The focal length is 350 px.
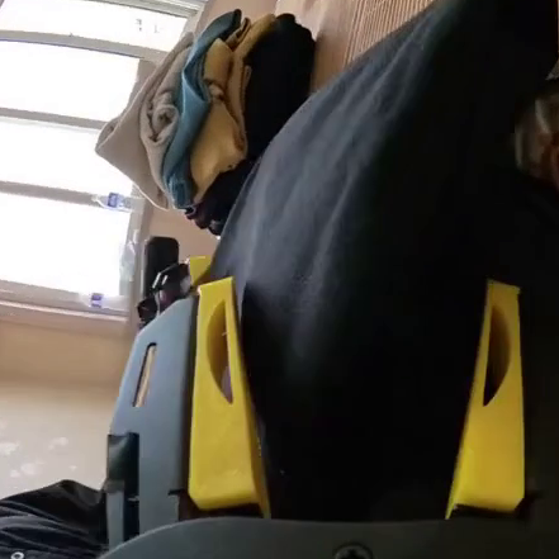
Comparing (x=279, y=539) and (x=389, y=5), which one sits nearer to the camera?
(x=279, y=539)

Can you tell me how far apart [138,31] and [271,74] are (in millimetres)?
1626

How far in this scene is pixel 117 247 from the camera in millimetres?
1612

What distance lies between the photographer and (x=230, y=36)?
53.0cm

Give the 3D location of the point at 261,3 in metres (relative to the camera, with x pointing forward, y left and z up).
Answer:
(1.519, 0.156, 1.408)

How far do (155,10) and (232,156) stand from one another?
1.772 m

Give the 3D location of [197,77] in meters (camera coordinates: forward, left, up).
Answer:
(0.498, 0.137, 0.307)

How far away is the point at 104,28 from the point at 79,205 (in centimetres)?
97.5

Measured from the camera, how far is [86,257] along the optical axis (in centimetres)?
158.3

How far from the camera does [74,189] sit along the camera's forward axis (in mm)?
1563

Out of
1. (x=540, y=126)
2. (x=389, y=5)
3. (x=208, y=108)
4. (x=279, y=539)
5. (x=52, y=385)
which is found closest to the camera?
(x=279, y=539)

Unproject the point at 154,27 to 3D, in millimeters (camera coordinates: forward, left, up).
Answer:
(1613, 739, 1342)

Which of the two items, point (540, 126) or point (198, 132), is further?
point (198, 132)

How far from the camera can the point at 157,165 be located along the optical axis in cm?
62.6

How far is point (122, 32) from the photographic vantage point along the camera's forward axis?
1570mm

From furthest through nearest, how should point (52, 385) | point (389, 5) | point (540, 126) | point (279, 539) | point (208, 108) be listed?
point (52, 385), point (208, 108), point (389, 5), point (540, 126), point (279, 539)

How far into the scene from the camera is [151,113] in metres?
0.598

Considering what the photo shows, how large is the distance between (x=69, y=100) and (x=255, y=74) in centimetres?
153.6

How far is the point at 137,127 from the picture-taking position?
595 mm

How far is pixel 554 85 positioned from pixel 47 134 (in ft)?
6.556

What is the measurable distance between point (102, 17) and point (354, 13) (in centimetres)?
186.8

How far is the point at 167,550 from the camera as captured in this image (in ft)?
0.153

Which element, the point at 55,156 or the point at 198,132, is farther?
the point at 55,156
